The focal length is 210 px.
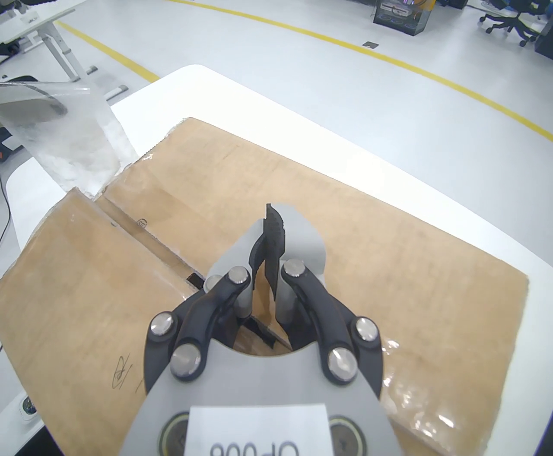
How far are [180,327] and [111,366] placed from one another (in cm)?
8.5

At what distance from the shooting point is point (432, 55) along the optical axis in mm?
1649

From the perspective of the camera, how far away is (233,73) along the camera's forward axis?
1649mm

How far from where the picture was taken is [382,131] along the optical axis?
125.5 cm

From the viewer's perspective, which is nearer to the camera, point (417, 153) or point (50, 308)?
point (50, 308)

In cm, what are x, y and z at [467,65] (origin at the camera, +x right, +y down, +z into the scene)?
(172.4, -134.2, 156.6)

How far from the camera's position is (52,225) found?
0.513 feet

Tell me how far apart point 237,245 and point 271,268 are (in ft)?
0.073

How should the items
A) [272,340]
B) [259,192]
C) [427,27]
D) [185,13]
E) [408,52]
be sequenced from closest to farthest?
[272,340], [259,192], [408,52], [427,27], [185,13]

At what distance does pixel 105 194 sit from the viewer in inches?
6.93

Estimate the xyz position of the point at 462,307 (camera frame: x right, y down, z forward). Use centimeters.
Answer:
(11.4, 5.0, 11.2)

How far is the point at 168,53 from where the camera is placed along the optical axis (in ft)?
6.186

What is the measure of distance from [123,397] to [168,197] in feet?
0.431

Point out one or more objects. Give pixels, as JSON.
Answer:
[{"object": "lifted tape", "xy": [74, 142]}]

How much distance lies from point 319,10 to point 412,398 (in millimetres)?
3274

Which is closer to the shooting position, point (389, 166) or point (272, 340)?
point (272, 340)

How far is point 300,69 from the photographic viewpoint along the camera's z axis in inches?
63.57

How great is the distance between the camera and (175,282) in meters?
0.130
